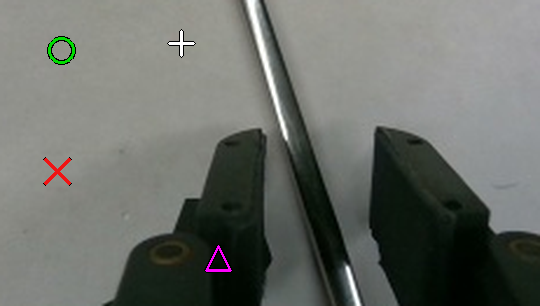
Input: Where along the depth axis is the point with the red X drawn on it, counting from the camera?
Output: 10.9 centimeters.
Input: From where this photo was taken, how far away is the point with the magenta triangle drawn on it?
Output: Somewhere near 6.9 centimeters.
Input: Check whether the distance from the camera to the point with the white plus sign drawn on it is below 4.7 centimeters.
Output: no
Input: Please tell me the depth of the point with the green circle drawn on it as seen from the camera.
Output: About 11.0 centimeters from the camera.
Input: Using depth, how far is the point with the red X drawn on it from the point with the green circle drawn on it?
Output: Somewhere around 2.6 centimeters.
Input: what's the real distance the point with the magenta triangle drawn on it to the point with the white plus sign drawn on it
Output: Approximately 5.9 centimeters.
